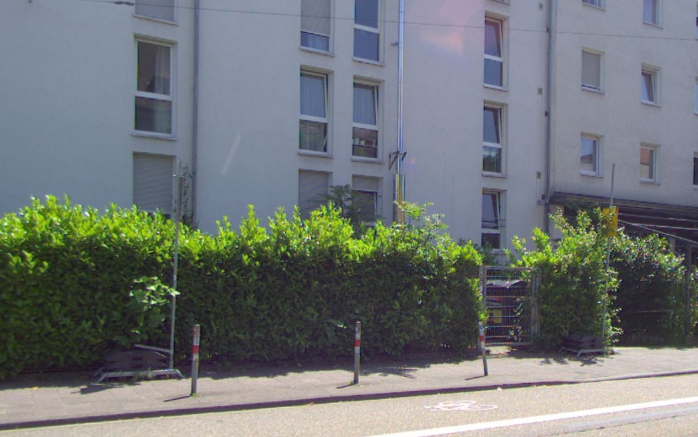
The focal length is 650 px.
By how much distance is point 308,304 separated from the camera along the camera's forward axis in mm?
11253

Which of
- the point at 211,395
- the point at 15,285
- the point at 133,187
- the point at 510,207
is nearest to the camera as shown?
the point at 211,395

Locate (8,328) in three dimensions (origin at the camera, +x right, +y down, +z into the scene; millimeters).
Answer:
(-4699, 1473, 9135)

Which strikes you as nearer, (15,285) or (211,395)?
(211,395)

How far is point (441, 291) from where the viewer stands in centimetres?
1276

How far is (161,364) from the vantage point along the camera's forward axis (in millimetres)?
9760

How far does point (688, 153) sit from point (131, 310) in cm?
2351

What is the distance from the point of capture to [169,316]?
32.7 feet

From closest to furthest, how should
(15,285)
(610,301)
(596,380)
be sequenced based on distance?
1. (15,285)
2. (596,380)
3. (610,301)

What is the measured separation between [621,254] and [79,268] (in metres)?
14.0

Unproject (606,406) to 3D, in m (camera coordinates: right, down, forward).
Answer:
(3.05, 2.13, 7.48)

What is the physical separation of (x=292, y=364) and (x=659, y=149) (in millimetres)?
19787

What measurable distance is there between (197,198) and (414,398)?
9658mm

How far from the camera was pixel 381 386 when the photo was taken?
29.9 ft

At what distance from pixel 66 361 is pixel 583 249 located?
36.1 feet

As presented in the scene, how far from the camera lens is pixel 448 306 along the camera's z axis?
1247cm

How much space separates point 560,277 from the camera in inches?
567

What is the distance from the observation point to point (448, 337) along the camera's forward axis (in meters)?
12.7

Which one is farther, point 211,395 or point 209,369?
point 209,369

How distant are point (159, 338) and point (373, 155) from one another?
10419 millimetres

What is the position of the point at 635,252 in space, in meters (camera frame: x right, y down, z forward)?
(7.81, 0.89, 17.56)

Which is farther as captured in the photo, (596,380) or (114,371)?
(596,380)

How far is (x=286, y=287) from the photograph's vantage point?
36.5ft
